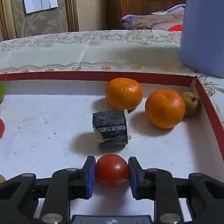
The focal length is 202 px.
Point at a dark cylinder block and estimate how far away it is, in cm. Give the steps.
Pixel: (111, 129)
Opposite edges: (94, 131), (127, 128)
Apparent span = √((127 - 94)² + (131 - 128)²) = 33 px
Physical span ≈ 2.9 cm
Distance = focal length × physical span / apparent span = 202 × 2.9 / 33 = 17.8 cm
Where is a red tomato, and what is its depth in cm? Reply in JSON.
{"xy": [111, 169], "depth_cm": 13.1}
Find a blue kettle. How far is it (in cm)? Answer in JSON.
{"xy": [222, 11], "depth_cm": 26.9}
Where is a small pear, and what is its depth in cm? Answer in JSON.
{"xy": [191, 102], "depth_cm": 21.7}
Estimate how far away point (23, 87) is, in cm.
28.0
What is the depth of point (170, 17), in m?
1.131
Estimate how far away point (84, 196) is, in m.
0.095
